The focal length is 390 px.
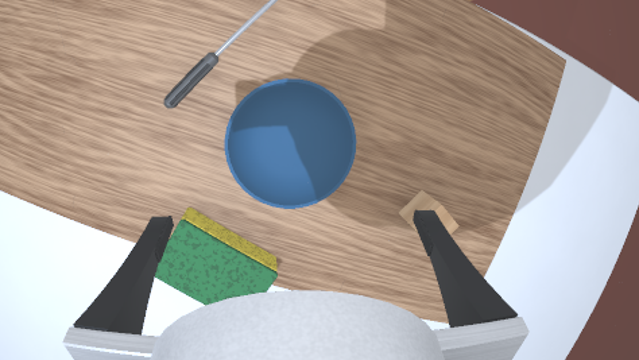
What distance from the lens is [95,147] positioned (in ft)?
1.092

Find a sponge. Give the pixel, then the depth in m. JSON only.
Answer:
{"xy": [213, 262], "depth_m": 0.336}

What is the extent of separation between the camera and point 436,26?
349mm

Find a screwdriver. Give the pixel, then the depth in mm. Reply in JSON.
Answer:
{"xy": [208, 64], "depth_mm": 318}

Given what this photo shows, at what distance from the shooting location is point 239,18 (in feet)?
1.062

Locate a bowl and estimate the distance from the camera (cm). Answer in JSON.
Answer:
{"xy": [290, 143], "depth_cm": 35.5}

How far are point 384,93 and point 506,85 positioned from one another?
138 millimetres

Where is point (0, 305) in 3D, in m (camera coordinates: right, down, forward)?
(-0.396, 0.163, 0.358)

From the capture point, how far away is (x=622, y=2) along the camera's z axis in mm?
1351

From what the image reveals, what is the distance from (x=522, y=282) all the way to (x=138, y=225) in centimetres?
45.5

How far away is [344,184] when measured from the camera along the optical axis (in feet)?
1.233

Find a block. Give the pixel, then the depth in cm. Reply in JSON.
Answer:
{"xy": [428, 204], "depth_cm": 36.1}

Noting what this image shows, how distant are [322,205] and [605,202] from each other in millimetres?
393

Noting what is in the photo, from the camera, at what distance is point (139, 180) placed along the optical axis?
347mm

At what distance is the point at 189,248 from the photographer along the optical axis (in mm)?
330

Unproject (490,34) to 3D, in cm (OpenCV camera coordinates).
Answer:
(17.7, -14.8, 35.8)

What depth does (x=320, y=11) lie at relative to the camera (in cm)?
33.2
